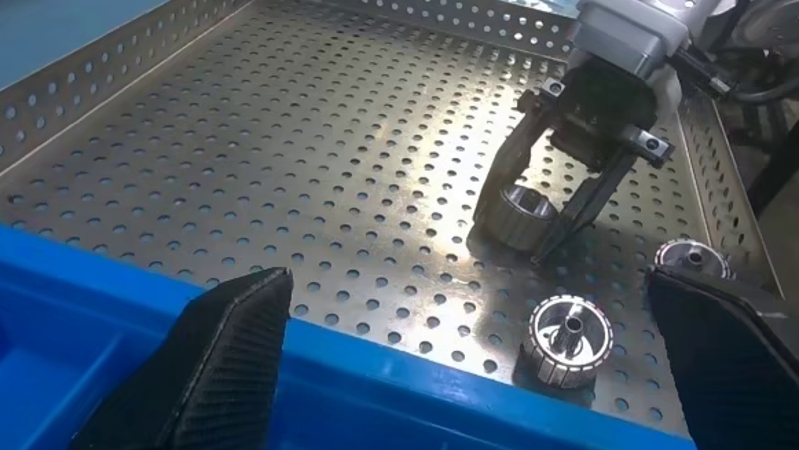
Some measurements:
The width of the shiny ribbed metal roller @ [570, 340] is 1.4 inches.
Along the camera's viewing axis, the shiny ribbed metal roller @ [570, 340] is 9.2 inches out.
